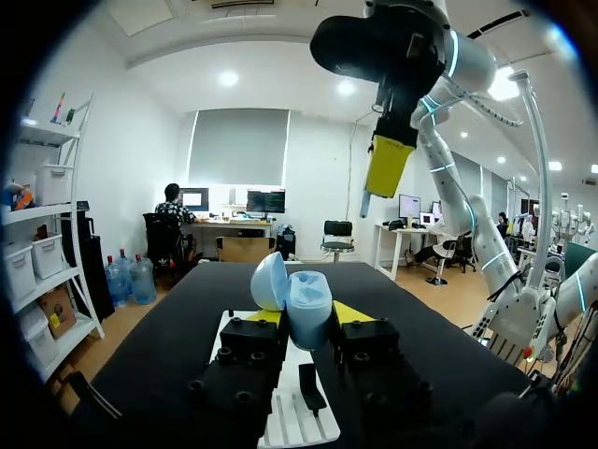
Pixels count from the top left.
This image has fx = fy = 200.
The camera is separated from pixel (200, 157) by 9 feet.
As the crow flies, pixel (423, 166) to pixel (200, 283) is 12 feet.
In camera coordinates, pixel (294, 196) has a depth of 10 feet.
The real-world distance between the lid at pixel (270, 282) and pixel (156, 130) is approximately 10 feet.
From the camera's viewpoint, the closer of the lid at pixel (270, 282) and pixel (293, 393) is the lid at pixel (270, 282).
distance from pixel (200, 157) to pixel (293, 393) is roughly 11 feet
